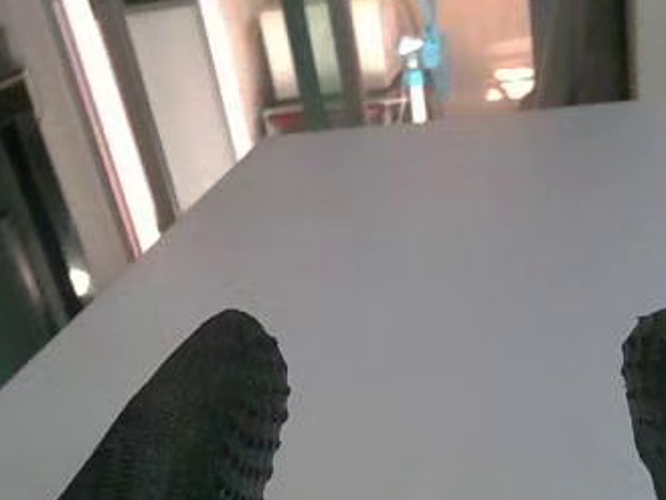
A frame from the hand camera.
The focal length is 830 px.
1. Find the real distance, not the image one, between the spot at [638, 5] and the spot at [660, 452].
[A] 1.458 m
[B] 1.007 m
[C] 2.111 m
B
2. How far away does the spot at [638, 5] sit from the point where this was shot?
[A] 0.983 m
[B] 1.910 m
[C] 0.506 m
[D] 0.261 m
A
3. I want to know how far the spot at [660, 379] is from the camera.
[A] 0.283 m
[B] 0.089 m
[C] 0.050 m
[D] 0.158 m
B
